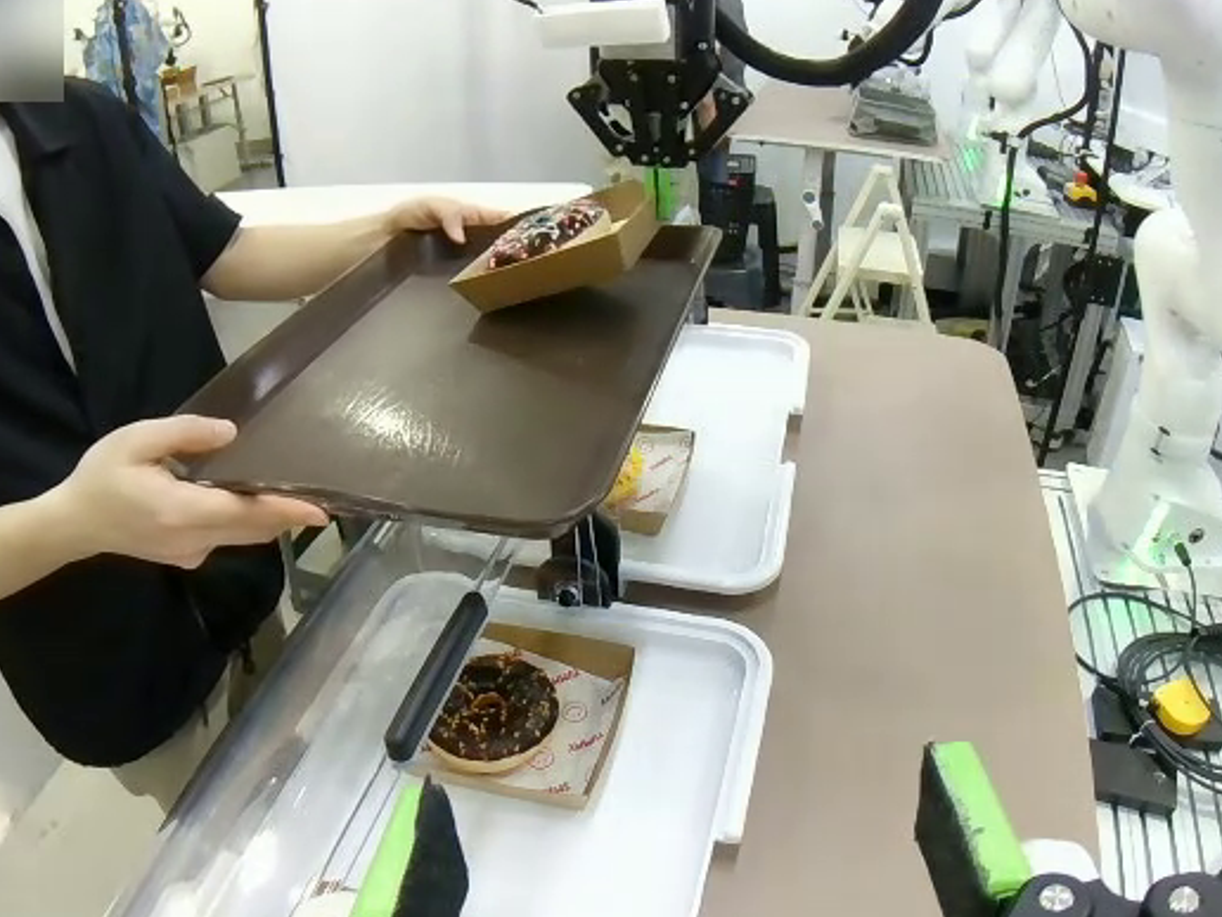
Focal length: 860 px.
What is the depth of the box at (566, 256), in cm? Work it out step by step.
Physical size ≈ 14.3 cm
Opposite edges: (475, 307), (653, 208)
Size in pixels = √((653 − 475)² + (307 − 208)²) = 204 px
Distance from the camera = focal length × physical size ÷ size in pixels = 860 × 14.3 ÷ 204 = 60.3 cm
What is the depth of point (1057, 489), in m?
1.030
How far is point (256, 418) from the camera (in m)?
0.505
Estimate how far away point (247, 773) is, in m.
0.497
